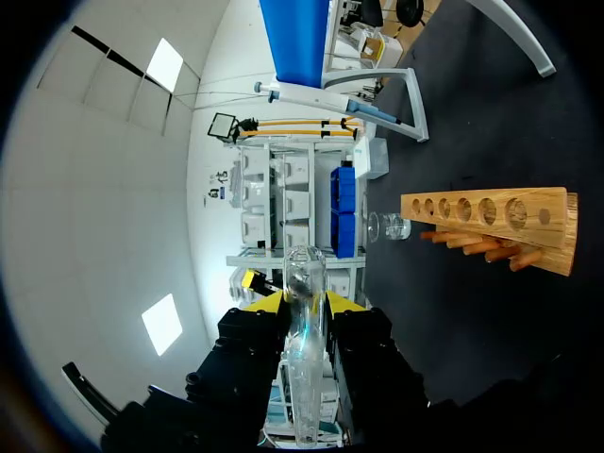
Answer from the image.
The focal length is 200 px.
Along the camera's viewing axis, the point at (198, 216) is 2.41 m out.
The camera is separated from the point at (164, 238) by 1.93 m.
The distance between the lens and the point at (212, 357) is 0.07 m.
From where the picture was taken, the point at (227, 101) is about 2.25 m away.
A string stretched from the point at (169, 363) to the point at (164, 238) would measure 1.63 m.
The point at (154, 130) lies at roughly 1.56 m from the camera.
